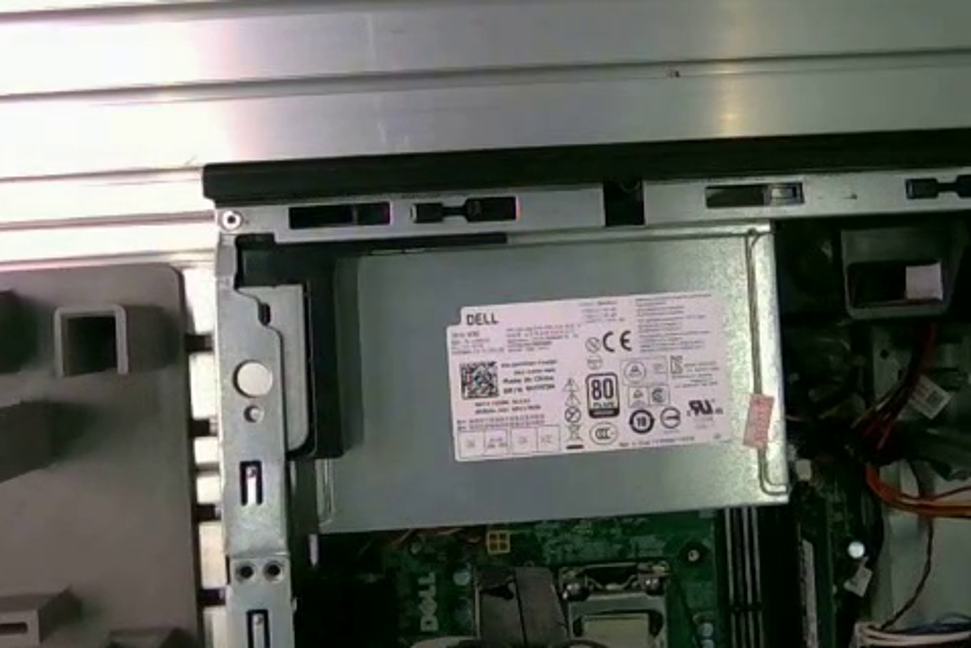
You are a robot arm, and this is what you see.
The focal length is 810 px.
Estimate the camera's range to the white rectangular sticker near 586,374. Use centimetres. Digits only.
22
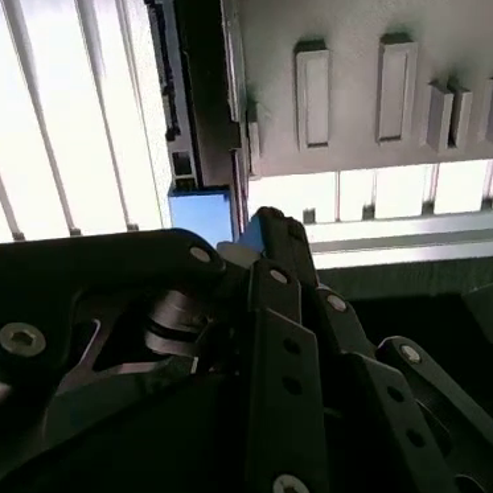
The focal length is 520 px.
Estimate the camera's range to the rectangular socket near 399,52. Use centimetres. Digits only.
28
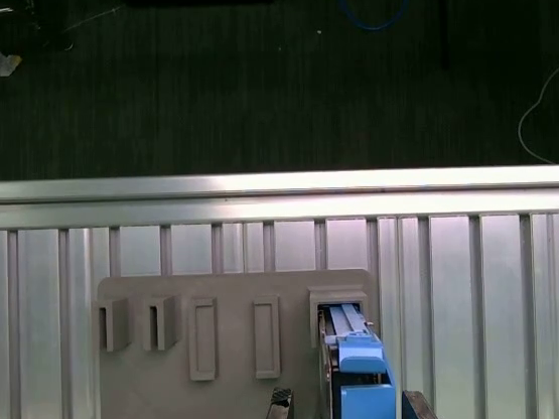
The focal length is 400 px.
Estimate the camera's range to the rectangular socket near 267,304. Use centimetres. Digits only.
29
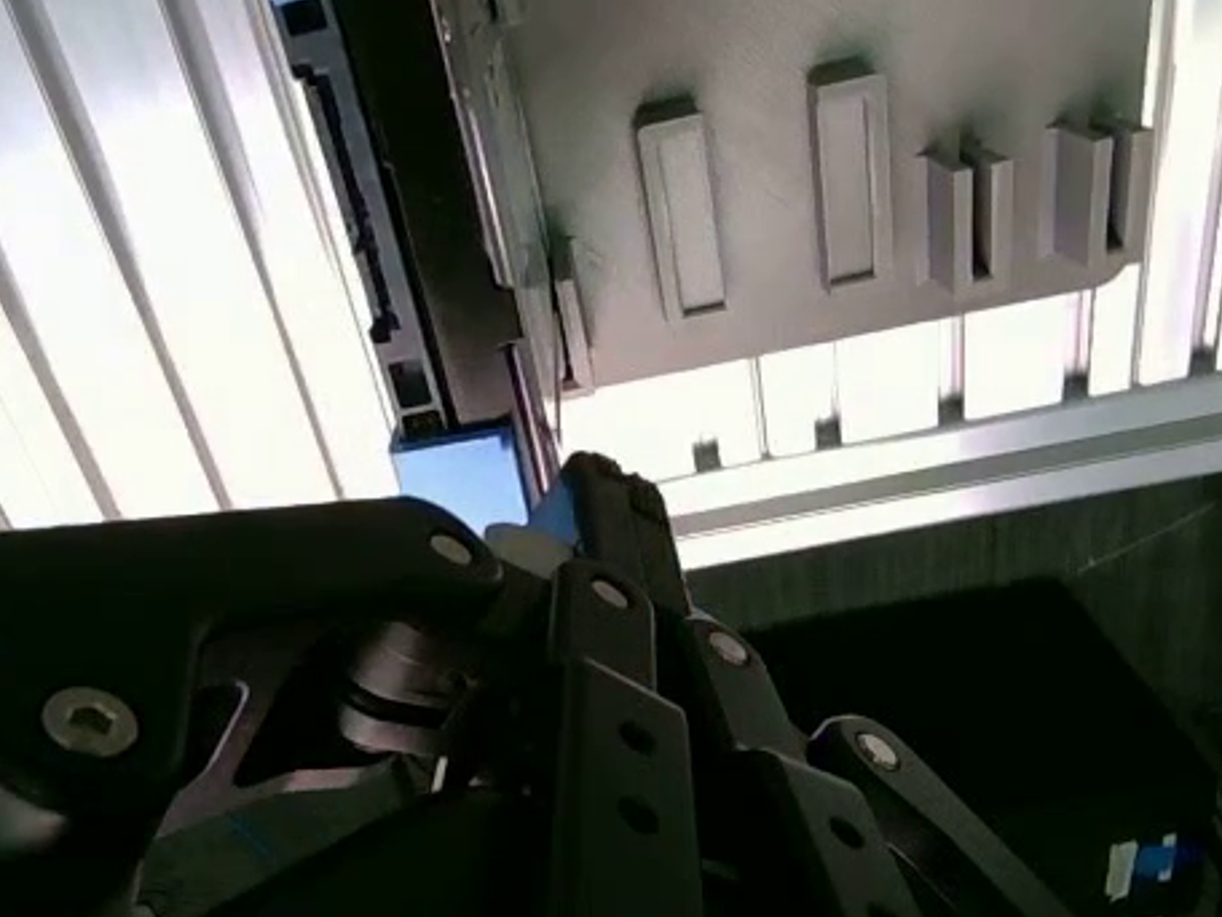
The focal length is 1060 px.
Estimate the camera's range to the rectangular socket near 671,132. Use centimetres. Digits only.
28
